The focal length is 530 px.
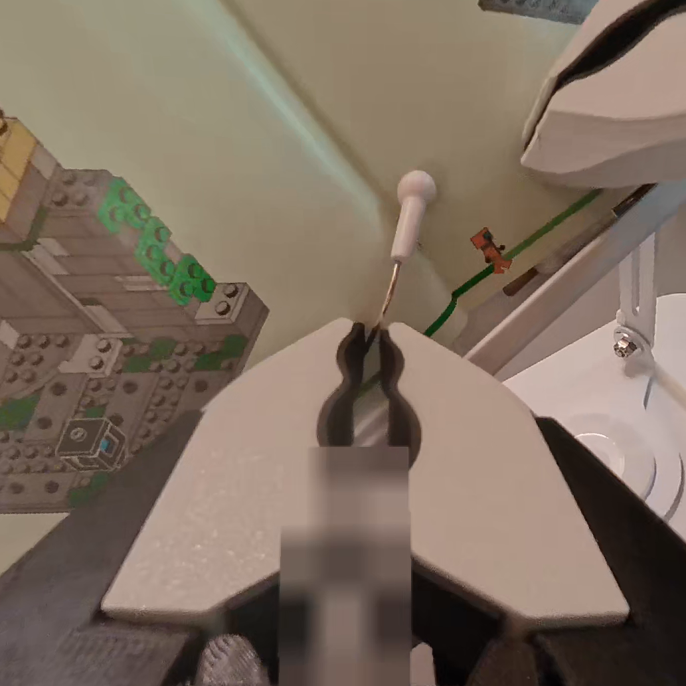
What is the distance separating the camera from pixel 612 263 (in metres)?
0.15

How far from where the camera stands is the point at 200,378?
5.57 inches

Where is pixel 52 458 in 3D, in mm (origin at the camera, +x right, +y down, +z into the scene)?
(-75, 31, 144)

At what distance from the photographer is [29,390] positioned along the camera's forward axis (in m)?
0.14

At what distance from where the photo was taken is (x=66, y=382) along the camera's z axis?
14.0 cm

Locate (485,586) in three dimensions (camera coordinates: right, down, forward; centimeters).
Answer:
(1.8, 3.1, 6.4)

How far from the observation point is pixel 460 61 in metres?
0.14

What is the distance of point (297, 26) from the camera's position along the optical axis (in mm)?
140

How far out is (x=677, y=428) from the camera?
26.8cm

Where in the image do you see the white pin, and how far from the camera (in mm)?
[412, 211], 143 mm

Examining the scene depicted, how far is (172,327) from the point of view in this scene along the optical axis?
5.45 inches
